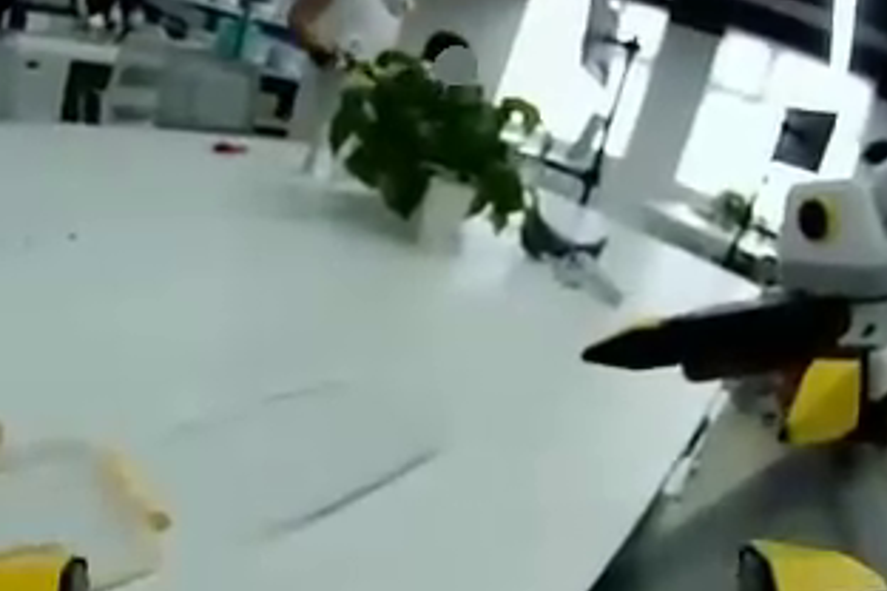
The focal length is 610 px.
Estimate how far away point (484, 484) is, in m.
0.422
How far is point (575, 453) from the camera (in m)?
0.501
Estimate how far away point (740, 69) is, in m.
4.804
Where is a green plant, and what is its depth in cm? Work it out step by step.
Location: (413, 129)
Edge pixels: (339, 109), (521, 181)
Size in pixels = sqrt((521 - 339)^2 + (181 - 109)^2) = 196 px
Real size ≈ 31.2 cm
Depth = focal length * real size / size in pixels = 610 * 31.2 / 196 = 97.1 cm
